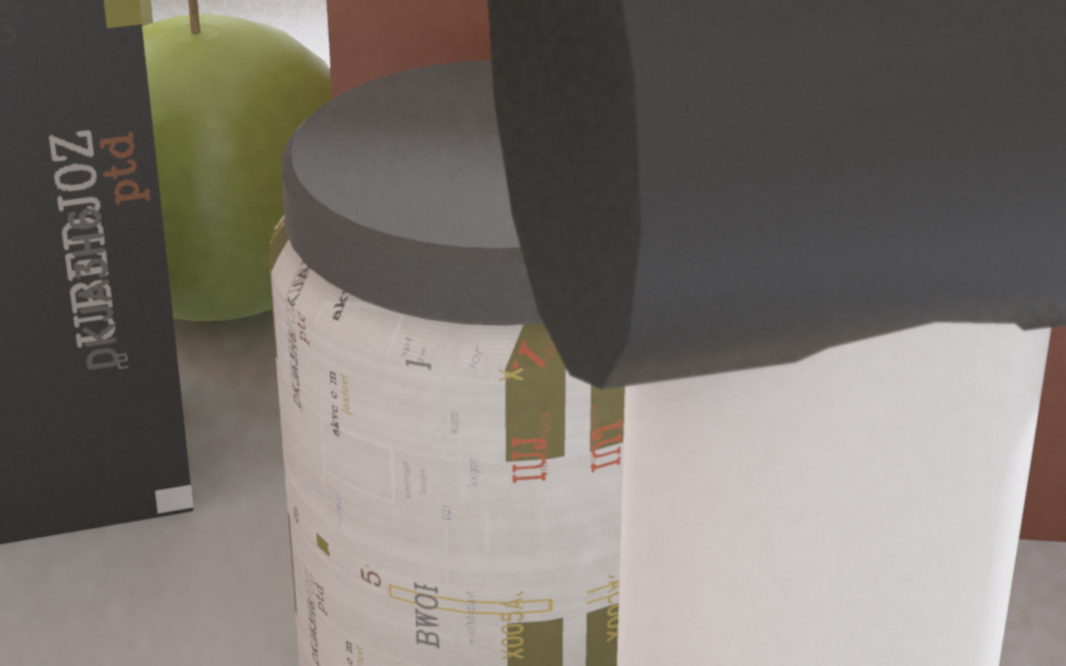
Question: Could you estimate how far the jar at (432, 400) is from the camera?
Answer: Approximately 0.350m.

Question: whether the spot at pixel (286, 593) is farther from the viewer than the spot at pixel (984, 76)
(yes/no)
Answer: yes

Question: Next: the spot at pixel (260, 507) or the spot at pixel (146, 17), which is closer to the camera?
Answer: The closer one is the spot at pixel (260, 507).

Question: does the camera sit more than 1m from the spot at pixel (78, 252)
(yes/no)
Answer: no

